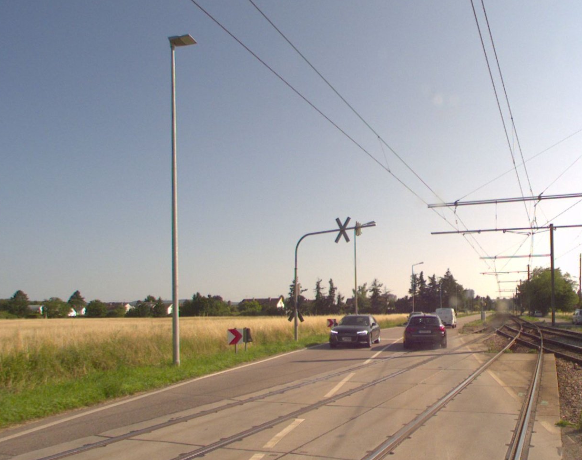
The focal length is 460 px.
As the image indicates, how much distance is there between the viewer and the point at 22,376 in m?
9.95

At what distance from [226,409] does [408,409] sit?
291cm

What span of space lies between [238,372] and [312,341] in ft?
35.4

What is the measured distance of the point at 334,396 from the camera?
8286 millimetres

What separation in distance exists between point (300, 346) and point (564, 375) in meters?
12.4

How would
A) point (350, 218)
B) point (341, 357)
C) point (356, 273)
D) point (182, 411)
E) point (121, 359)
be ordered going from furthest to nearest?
1. point (356, 273)
2. point (350, 218)
3. point (341, 357)
4. point (121, 359)
5. point (182, 411)

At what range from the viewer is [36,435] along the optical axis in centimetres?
662

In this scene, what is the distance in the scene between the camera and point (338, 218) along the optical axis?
22.7 metres

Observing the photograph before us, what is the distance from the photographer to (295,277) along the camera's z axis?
75.8 ft

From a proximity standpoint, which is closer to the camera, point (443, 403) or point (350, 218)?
point (443, 403)

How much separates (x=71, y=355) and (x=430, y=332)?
1185cm

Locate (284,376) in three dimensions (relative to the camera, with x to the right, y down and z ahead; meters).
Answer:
(-0.14, 3.47, 11.15)

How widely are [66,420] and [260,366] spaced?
6468 millimetres

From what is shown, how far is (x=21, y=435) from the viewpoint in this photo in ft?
21.9

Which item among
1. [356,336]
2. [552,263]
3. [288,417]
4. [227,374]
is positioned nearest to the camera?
[288,417]

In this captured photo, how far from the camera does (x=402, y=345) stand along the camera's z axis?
64.9 feet

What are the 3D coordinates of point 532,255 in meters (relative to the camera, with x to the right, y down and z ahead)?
(25.27, 2.17, 44.67)

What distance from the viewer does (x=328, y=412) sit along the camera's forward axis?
6.84m

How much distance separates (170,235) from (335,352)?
7.57 meters

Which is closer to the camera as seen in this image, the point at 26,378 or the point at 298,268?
the point at 26,378

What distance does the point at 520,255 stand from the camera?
4522 cm

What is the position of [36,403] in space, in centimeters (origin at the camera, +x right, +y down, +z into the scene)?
(-394, 280, 829)
